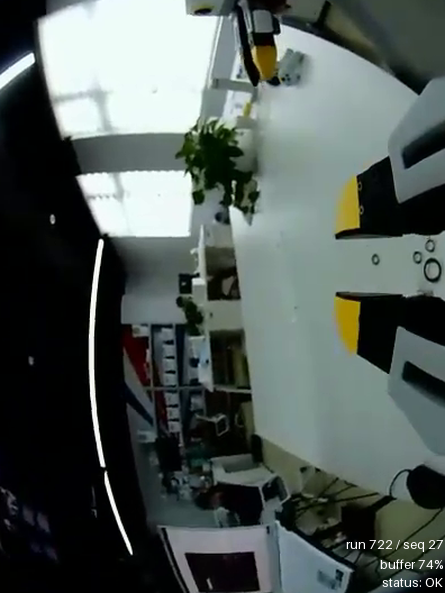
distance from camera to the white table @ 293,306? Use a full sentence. The camera is separated from the white table @ 293,306 by 0.69 metres.
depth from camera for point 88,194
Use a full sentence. The distance from the camera to point 88,194 is 2.98 metres.
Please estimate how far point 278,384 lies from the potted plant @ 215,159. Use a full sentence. As the crow flies, point 278,384 to the potted plant @ 215,159 is 0.94 metres.
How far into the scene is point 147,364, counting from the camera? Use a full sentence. The depth of point 147,364 is 4.97 metres.
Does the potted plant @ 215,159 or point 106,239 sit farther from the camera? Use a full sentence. From the camera's viewpoint, the farther of the potted plant @ 215,159 and point 106,239 is point 106,239.
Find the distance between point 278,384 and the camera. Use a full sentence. The camera sees point 278,384 at a depth of 0.82 metres.
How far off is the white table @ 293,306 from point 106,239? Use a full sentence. The white table @ 293,306 lies at a distance from point 106,239 of about 4.39 metres.
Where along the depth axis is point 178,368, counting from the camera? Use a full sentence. Point 178,368 lies at roughly 5.07 metres from the camera.
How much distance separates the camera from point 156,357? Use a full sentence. Seen from the camera, point 156,357 lies at a depth of 5.15 metres.
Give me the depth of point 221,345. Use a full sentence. From the viewpoint of this photo, point 221,345 is 4.80 metres away.
